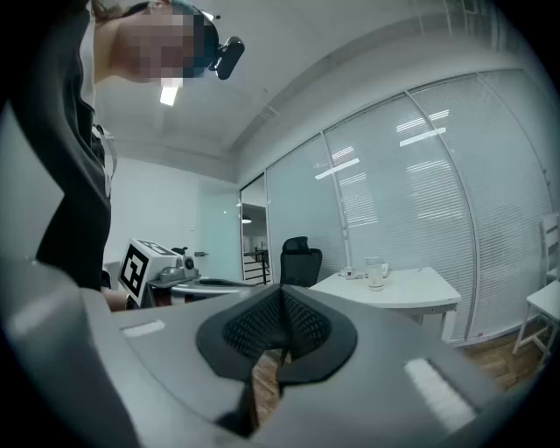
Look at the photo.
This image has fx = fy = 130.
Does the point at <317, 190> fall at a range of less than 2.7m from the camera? yes
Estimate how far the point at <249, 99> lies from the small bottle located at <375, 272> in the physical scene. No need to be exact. ~2.7m
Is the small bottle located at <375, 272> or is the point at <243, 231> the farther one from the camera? Probably the point at <243, 231>.
